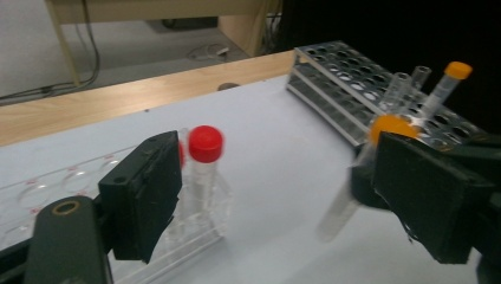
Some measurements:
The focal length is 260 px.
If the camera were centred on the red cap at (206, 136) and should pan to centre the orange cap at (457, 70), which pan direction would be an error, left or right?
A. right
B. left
B
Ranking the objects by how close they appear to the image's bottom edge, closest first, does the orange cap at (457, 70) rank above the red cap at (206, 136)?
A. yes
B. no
B
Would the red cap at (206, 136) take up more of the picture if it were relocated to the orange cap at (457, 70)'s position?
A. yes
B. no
B
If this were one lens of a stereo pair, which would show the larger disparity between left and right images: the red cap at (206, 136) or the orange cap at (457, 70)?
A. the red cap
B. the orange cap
A
